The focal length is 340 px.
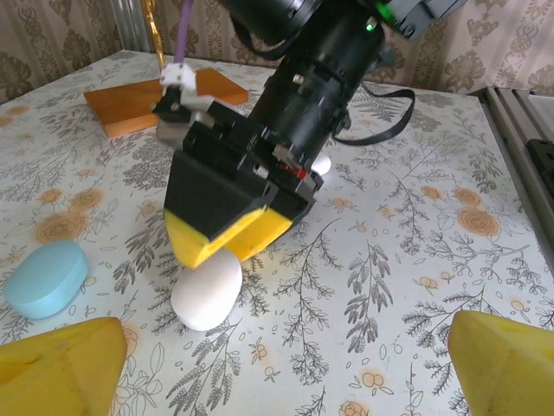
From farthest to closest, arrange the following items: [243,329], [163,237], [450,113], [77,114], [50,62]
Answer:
[50,62] > [450,113] > [77,114] > [163,237] > [243,329]

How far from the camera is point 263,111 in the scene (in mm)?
224

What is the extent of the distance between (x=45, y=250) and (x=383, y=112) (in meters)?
0.465

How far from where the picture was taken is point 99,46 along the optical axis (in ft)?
2.207

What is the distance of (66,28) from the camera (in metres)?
0.594

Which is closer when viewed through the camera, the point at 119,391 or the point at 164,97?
the point at 119,391

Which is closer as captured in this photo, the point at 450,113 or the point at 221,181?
the point at 221,181

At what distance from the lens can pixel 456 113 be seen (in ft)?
1.719

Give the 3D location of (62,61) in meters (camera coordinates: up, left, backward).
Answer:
(0.263, 0.390, -0.599)

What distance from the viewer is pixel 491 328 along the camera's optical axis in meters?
0.078

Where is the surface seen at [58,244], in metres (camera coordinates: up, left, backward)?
(-0.028, 0.172, -0.260)

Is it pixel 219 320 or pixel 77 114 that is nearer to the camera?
pixel 219 320

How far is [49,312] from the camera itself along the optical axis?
9.18 inches

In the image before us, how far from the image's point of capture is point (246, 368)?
219 millimetres

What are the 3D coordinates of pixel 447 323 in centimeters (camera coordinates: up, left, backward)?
(-8.6, -12.5, -24.9)

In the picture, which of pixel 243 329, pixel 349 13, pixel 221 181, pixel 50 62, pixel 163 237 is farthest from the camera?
pixel 50 62

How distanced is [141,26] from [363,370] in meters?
0.793

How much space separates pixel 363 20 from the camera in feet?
0.713

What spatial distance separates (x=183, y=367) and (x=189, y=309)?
3.6 cm

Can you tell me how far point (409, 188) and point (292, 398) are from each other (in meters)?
0.256

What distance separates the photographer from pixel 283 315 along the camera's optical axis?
0.250 meters

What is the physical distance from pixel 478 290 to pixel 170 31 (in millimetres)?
746

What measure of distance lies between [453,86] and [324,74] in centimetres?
52.8
